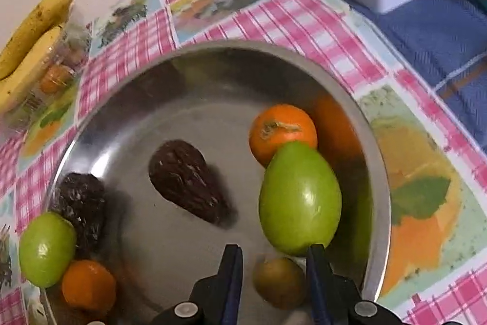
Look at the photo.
How much jaw opening does the green fruit at pixel (x=300, y=201) require? [cm] Roughly is fine. Tell me briefly.
Close to 4 centimetres.
Determine the distance from the green fruit at pixel (x=300, y=201) to the orange at pixel (x=89, y=287). [cm] Roughly is fine. Tell me briefly.
Estimated: 13 centimetres.
Say which is more distant from the camera: the green fruit at pixel (x=300, y=201) or the orange at pixel (x=89, y=287). Answer in a sentence.
The orange, it's more distant.
